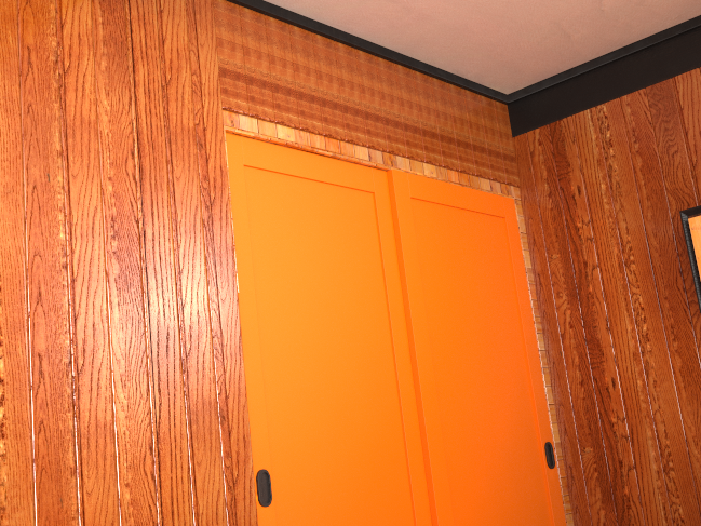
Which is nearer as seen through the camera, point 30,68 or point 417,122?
point 30,68

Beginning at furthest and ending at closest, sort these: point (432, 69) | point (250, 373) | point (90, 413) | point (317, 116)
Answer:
1. point (432, 69)
2. point (317, 116)
3. point (250, 373)
4. point (90, 413)

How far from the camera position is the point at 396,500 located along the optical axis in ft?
11.1

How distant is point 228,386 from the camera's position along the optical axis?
286 cm

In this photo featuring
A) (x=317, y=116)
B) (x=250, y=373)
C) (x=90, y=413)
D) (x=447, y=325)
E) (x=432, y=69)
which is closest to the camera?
(x=90, y=413)

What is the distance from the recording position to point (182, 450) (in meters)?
2.68

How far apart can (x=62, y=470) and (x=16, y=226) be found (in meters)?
0.63

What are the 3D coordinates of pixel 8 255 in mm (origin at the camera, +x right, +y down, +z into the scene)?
(-867, -19, 2428)

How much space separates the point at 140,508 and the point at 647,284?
2.34 meters

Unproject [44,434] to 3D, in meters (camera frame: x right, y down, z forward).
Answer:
(-0.76, 0.43, 2.39)

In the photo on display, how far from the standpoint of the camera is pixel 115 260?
2665 millimetres

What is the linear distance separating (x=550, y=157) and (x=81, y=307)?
8.11 feet

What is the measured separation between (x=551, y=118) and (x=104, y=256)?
241 centimetres

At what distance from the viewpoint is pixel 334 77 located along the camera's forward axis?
358 cm

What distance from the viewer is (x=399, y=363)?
3.54m

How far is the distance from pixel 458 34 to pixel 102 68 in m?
1.57

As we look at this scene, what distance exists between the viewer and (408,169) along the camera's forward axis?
3.82 m

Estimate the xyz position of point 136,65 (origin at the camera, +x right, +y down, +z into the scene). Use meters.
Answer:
(-0.65, -0.60, 2.88)

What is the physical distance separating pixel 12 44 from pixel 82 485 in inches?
46.7

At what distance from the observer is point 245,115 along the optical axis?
10.5ft

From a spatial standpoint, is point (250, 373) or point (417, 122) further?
point (417, 122)

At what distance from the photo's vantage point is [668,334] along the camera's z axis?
3881 mm

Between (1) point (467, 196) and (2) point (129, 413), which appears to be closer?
(2) point (129, 413)
